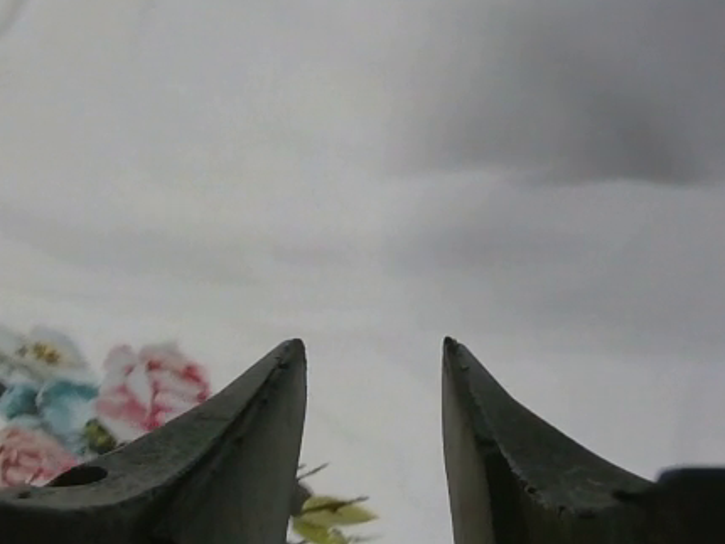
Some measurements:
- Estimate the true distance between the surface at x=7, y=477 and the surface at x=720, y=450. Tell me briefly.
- The distance from the surface at x=7, y=477 to the surface at x=720, y=450 is 270 mm.
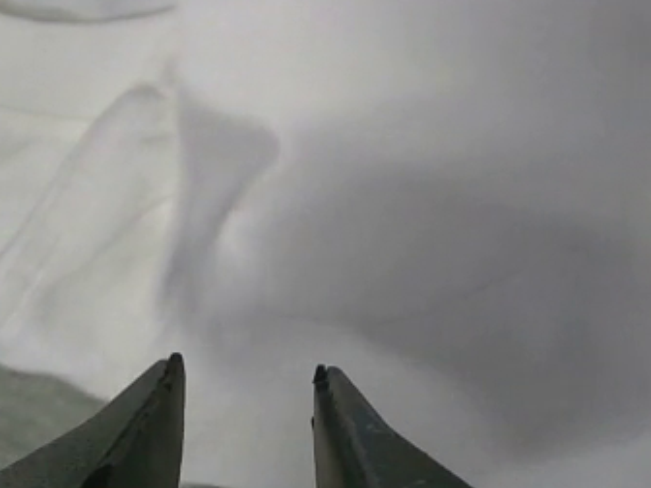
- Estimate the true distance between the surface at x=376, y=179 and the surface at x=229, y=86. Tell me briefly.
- The distance from the surface at x=376, y=179 to the surface at x=229, y=86 is 39 mm.
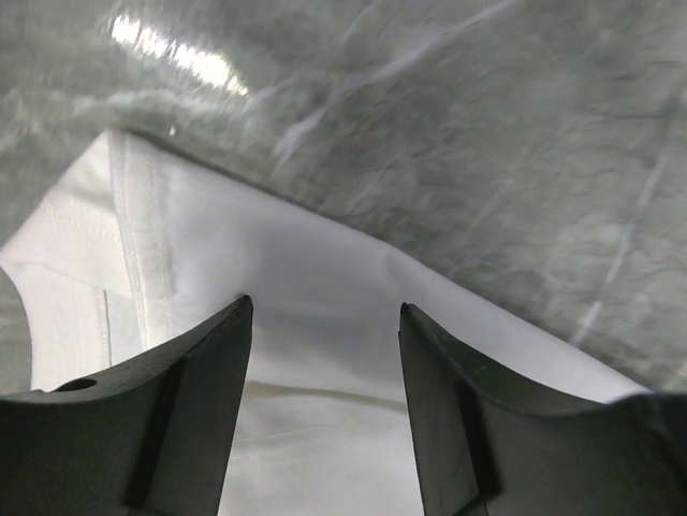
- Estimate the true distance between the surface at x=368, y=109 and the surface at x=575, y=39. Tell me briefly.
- The distance from the surface at x=368, y=109 to the surface at x=575, y=39 is 71 mm.
